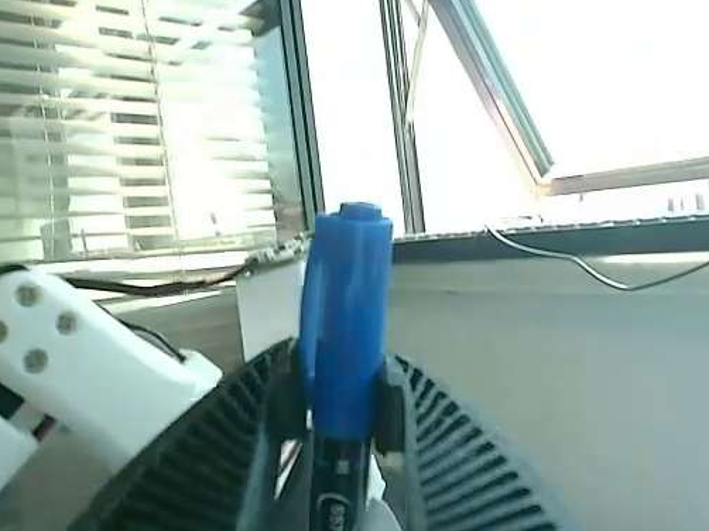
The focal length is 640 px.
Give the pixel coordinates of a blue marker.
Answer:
(342, 353)

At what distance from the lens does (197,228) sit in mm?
786

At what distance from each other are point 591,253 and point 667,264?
64 millimetres

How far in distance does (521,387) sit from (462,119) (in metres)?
0.431

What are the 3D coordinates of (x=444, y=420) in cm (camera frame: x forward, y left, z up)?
(10.2, -1.4, -2.5)

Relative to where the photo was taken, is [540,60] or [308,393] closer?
[308,393]

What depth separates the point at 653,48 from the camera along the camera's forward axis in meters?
0.783

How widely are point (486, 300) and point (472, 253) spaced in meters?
0.065

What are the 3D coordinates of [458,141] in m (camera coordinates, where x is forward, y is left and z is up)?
(0.901, -0.149, 0.177)

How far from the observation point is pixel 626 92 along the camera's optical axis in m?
0.839

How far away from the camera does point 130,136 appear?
30.05 inches

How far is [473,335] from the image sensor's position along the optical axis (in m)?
0.665

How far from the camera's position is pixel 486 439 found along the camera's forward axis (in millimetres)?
97

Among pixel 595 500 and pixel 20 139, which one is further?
pixel 20 139

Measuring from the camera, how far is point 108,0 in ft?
2.500

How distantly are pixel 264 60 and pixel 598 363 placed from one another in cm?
55.9

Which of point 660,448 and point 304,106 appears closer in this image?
point 660,448

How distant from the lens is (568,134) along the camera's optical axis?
3.037ft
